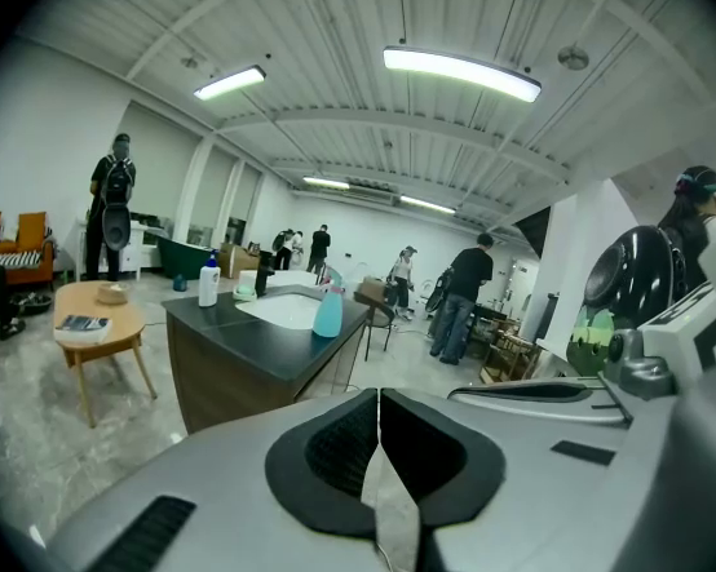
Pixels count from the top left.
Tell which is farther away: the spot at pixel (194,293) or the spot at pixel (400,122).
spot at pixel (194,293)
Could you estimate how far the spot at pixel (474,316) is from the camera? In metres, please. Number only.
2.52
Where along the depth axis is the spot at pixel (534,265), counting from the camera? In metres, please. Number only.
3.77
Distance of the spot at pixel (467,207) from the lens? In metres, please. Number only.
3.81
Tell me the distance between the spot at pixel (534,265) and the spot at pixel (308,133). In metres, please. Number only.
5.74
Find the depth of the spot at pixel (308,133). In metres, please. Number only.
2.86
